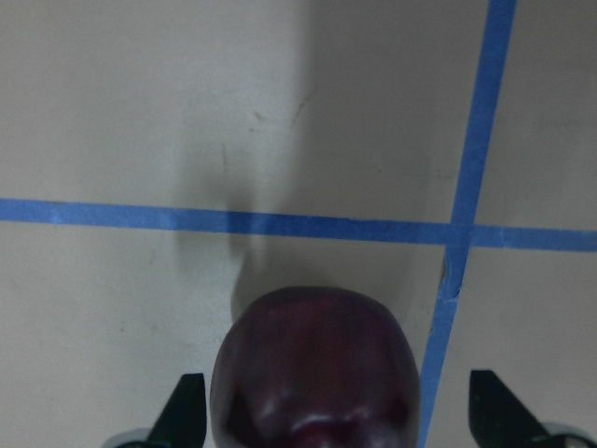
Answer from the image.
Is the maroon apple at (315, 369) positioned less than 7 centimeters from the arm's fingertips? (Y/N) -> Y.
